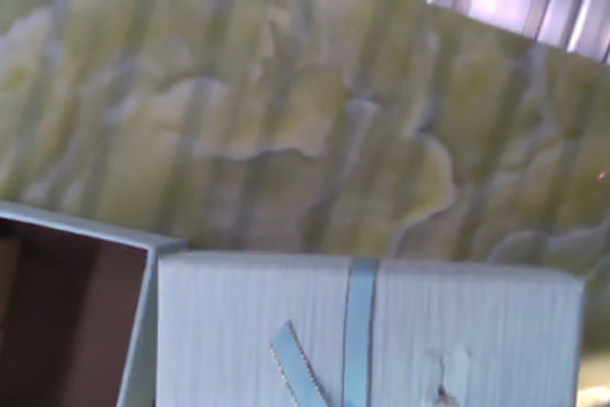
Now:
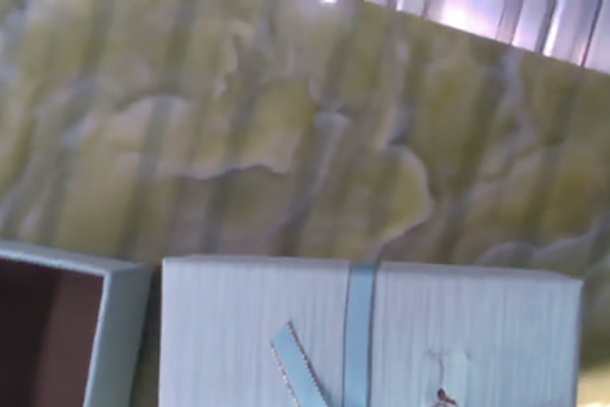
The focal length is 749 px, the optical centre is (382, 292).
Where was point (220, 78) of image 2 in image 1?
[257, 64]
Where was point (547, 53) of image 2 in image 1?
[571, 49]
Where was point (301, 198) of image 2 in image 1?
[330, 181]
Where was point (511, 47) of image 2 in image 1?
[536, 42]
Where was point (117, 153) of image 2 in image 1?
[156, 132]
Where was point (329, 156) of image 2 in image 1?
[358, 142]
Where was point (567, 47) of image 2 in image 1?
[592, 39]
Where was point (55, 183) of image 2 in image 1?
[97, 158]
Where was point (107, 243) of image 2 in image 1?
[146, 217]
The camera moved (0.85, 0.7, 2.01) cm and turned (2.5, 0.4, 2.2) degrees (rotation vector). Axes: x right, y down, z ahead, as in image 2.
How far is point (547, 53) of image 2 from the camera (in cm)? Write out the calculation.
Match in image 1: (571, 49)
Lens distortion: small
With the camera's turn undone = (571, 49) rotated by (-2.5, -0.4, -2.2) degrees = (554, 78)
Parallax in y = 78 − 53 = 25 px
Pixels from centre = 78 − 292 = -214 px
Depth = (focal length × move down − pixels from centre × move ahead) ÷ parallax = (749 × 0.7 − (-214) × 2.01) ÷ 25 = (524.3 − (-430.14)) ÷ 25 = 954.44 ÷ 25 = 38.2 cm
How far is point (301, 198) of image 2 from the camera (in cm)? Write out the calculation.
Match in image 1: (330, 181)
Lens distortion: small
With the camera's turn undone = (330, 181) rotated by (-2.5, -0.4, -2.2) degrees = (321, 216)
Parallax in x = 321 − 301 = 20 px
Pixels from centre = 321 − 382 = -61 px
Depth = (focal length × move right − pixels from centre × move ahead) ÷ parallax = (749 × 0.85 − (-61) × 2.01) ÷ 20 = (636.65 − (-122.61)) ÷ 20 = 759.26 ÷ 20 = 38.0 cm
